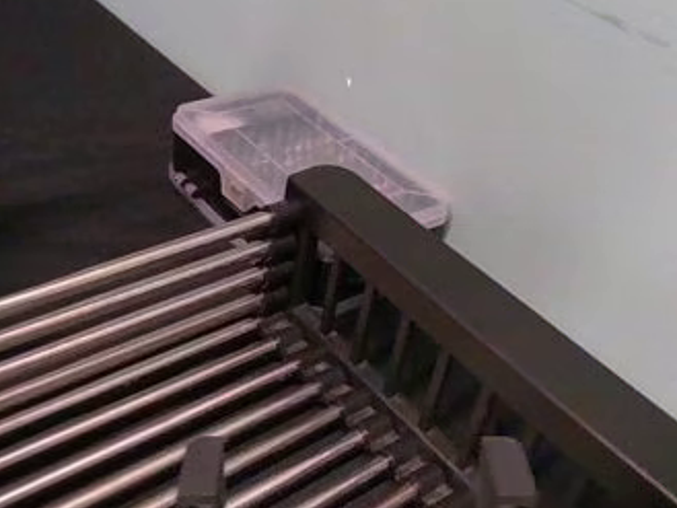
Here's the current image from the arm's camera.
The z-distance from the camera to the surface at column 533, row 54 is 37cm.
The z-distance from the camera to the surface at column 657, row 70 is 32cm.
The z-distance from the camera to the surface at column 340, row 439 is 35cm.
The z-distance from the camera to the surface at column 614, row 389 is 28cm.
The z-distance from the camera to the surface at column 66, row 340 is 33cm.
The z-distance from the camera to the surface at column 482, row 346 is 29cm.
